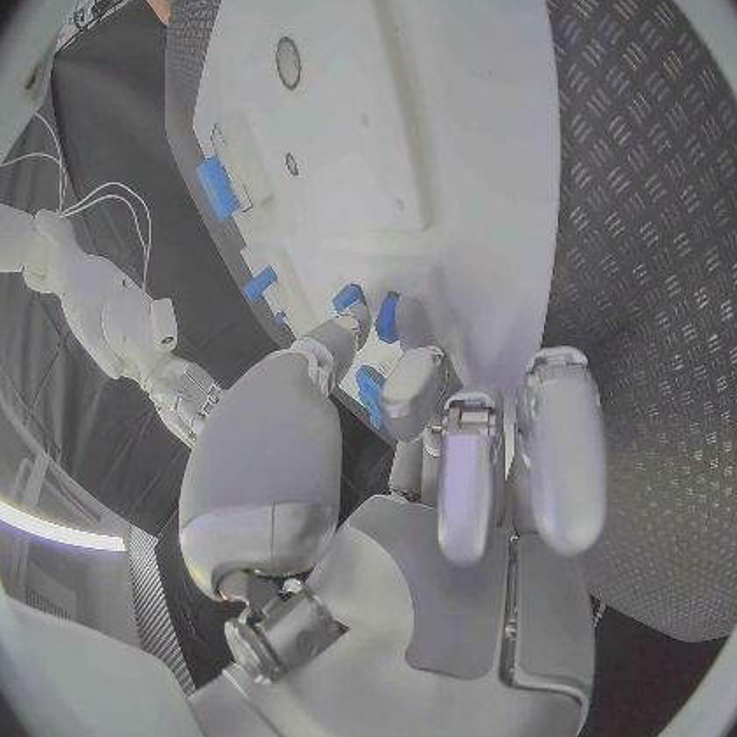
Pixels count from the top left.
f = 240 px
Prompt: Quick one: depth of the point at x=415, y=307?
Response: 0.121 metres

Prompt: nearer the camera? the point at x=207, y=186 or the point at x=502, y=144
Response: The point at x=502, y=144

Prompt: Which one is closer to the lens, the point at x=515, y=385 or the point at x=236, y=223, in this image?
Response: The point at x=515, y=385

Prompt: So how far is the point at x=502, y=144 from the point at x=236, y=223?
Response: 0.367 metres

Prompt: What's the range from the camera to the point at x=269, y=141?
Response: 0.132 metres

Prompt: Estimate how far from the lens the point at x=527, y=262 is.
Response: 0.076 metres

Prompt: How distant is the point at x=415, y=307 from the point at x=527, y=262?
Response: 0.059 metres

